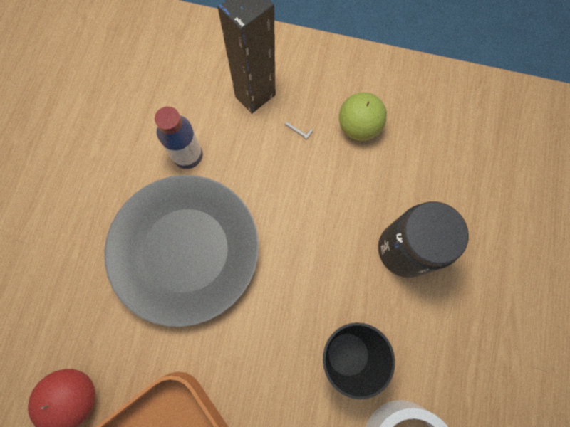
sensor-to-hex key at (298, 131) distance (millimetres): 593
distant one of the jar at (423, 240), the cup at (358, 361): cup
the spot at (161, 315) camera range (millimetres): 509
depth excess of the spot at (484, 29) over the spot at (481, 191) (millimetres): 1036
